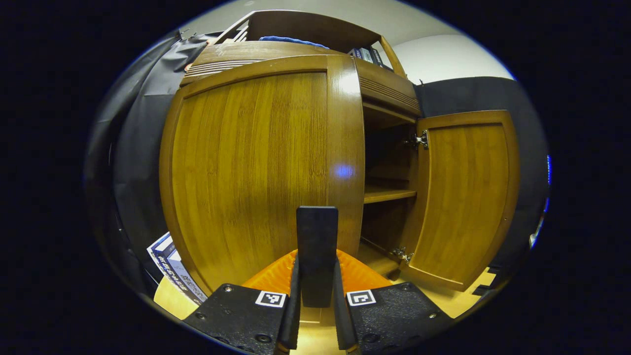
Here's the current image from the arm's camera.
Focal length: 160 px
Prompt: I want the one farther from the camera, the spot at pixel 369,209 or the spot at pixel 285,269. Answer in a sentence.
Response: For the spot at pixel 369,209 versus the spot at pixel 285,269, the deeper object is the spot at pixel 369,209.

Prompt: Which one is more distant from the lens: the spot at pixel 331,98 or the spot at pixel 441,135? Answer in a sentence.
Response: Ranking the spot at pixel 331,98 and the spot at pixel 441,135 by depth, the farther comes out as the spot at pixel 441,135.

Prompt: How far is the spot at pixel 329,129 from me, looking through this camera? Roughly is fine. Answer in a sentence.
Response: As far as I can tell, the spot at pixel 329,129 is 140mm from the camera.

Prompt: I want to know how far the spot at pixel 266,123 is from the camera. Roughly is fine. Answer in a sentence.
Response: In camera coordinates, the spot at pixel 266,123 has a depth of 140mm.

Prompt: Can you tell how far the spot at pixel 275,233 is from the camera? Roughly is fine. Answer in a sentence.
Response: The distance between the lens and the spot at pixel 275,233 is 151mm.

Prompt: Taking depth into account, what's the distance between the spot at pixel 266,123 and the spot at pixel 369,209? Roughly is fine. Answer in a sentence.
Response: The spot at pixel 369,209 lies at a distance from the spot at pixel 266,123 of about 521mm.

